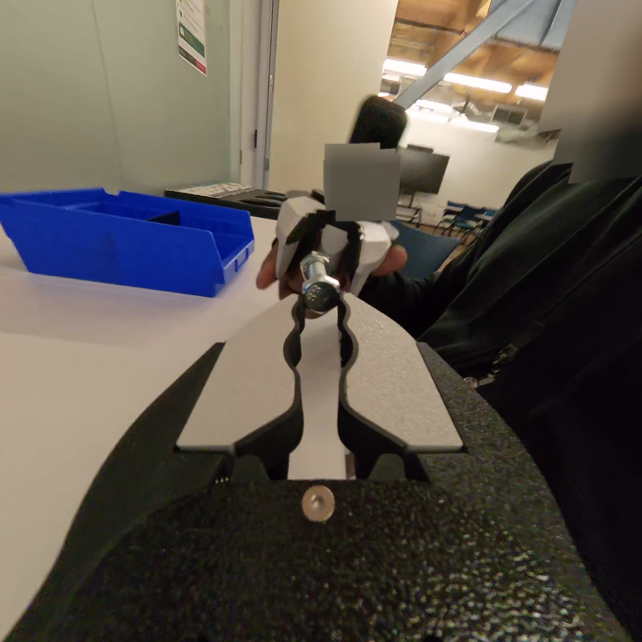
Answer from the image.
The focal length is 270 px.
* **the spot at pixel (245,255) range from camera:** 48.4 centimetres
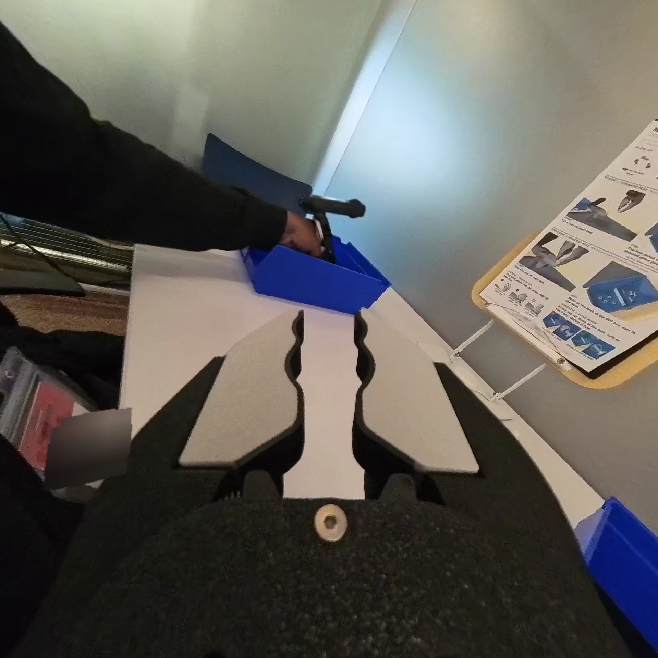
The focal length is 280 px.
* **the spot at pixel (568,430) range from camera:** 57.6 centimetres
